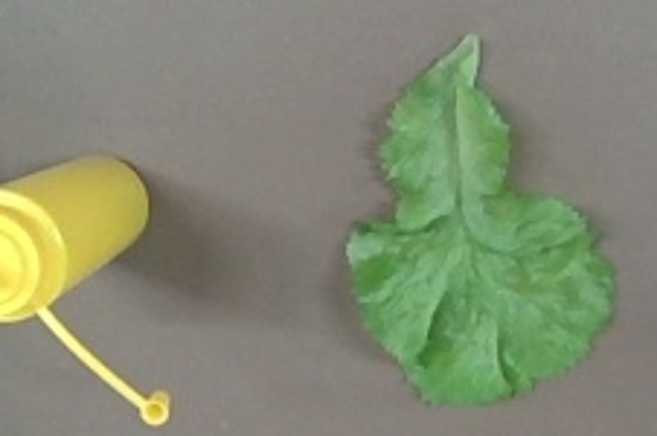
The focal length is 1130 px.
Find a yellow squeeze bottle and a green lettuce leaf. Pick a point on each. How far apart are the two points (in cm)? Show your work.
Yellow squeeze bottle: at (13, 245), depth ≈ 38.2 cm
Green lettuce leaf: at (484, 289), depth ≈ 53.3 cm
Offset in the image plane ≈ 17.0 cm
Depth offset = 53.3 - 38.2 = 15.1 cm
Total distance = √(offset in the image plane² + depth offset²) = √(17.0² + 15.1²) = 22.7 cm
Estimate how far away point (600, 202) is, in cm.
53.2
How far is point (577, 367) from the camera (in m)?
0.552
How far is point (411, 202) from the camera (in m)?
0.524
